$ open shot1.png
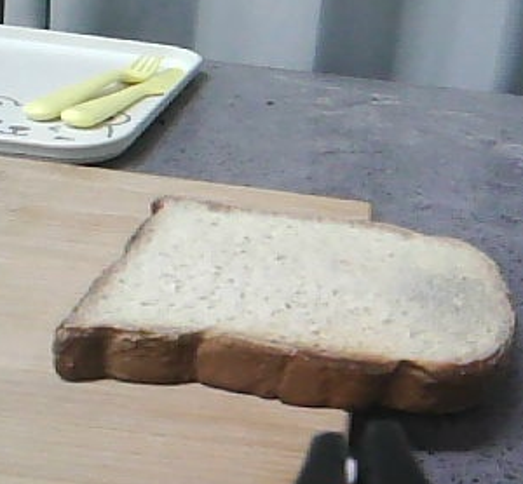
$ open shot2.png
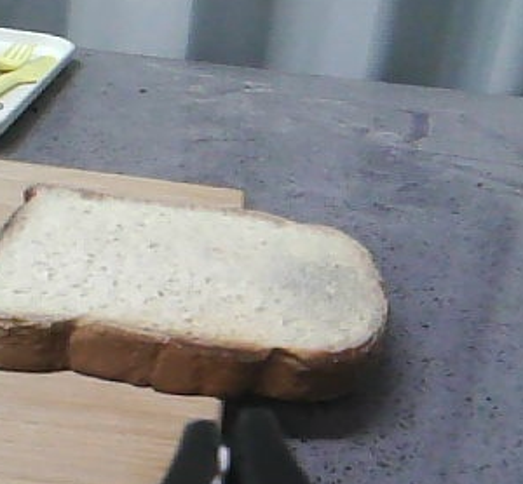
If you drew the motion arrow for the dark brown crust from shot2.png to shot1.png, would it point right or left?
Right
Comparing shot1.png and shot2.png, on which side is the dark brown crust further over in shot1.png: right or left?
Right
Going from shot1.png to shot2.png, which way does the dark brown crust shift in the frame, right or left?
Left
